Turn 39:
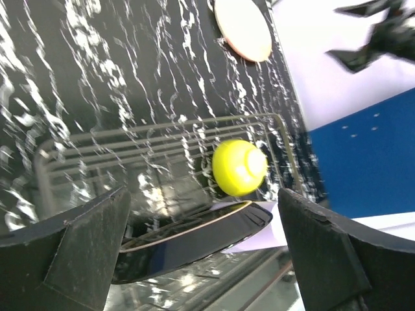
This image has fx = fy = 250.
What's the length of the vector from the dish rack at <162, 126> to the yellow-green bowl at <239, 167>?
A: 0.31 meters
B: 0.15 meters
B

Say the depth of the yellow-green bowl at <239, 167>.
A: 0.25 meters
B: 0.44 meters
B

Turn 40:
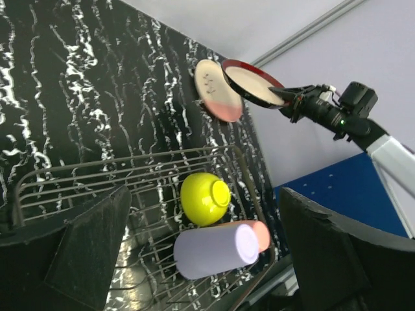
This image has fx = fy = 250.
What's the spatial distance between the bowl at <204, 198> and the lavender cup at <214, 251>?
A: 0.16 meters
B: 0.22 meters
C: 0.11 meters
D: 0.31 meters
C

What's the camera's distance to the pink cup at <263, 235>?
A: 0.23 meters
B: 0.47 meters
B

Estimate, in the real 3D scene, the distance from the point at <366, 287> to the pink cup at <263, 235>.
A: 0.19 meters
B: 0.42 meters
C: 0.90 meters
B

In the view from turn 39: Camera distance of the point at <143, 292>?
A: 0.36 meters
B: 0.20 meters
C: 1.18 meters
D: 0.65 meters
A

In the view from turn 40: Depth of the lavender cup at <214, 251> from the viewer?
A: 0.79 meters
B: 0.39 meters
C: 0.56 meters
B

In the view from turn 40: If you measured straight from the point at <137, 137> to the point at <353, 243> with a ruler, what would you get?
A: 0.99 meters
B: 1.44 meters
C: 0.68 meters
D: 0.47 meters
D

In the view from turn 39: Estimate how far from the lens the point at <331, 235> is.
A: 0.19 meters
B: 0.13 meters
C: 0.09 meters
C

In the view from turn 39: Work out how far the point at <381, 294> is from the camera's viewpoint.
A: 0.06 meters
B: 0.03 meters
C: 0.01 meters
A

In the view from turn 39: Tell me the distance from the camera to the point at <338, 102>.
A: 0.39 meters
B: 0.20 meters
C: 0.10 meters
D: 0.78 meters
D

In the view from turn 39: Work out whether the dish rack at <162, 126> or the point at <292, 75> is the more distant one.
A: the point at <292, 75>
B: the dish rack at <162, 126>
A

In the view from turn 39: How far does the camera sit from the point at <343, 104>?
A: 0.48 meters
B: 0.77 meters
B

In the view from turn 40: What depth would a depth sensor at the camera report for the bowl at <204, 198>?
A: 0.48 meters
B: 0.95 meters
A

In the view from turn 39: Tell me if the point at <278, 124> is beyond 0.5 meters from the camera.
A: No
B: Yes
B

